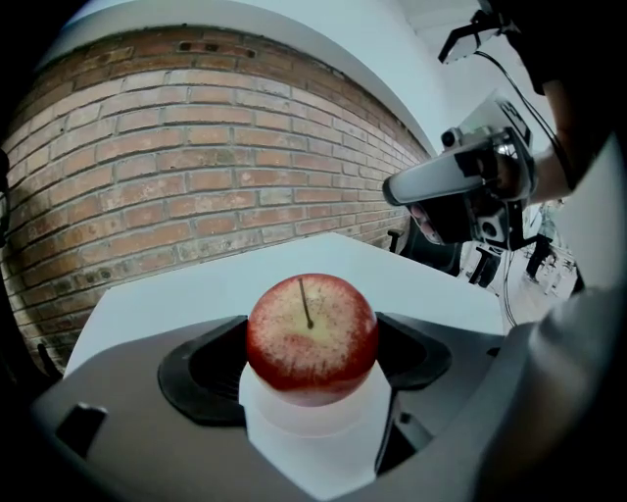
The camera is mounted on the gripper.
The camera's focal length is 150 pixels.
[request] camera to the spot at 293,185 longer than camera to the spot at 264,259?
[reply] yes
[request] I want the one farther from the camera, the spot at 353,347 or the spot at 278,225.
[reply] spot at 278,225
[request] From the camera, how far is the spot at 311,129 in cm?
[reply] 41.6
